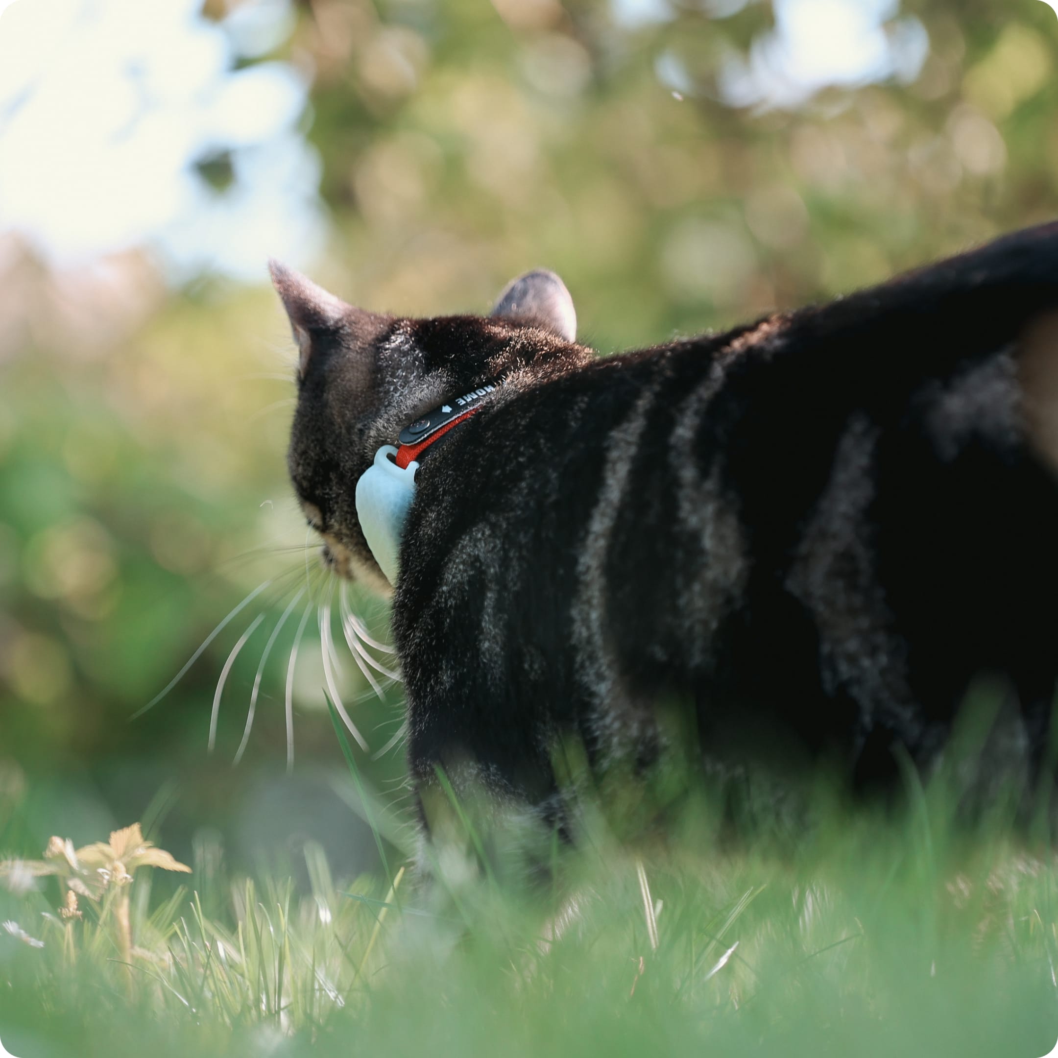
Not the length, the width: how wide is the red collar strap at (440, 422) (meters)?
0.008
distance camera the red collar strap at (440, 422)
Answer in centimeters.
55.0
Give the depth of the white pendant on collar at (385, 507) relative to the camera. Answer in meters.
0.545
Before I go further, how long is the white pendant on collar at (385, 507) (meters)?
0.046
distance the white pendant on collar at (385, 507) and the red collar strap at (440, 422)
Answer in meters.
0.034
